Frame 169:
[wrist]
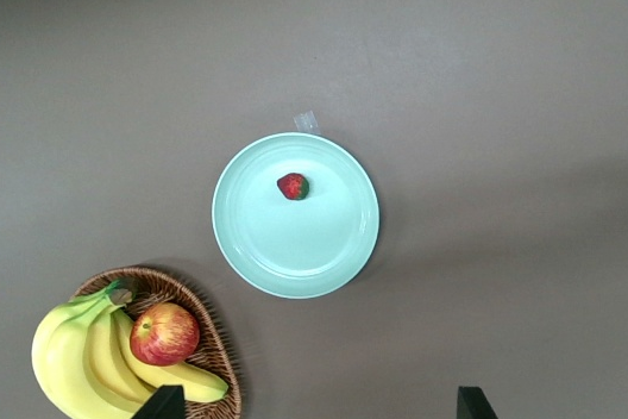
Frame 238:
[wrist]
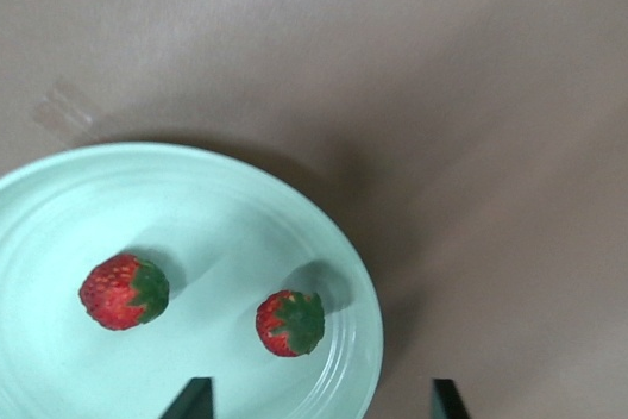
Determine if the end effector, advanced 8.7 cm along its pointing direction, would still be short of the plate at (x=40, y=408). nope
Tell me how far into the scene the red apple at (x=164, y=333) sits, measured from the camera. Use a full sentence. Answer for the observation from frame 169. The red apple at (x=164, y=333) appears at a camera distance of 53.1 cm.
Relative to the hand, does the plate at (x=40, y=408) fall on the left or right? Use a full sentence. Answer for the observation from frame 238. To reach the plate at (x=40, y=408), the hand has to go left.
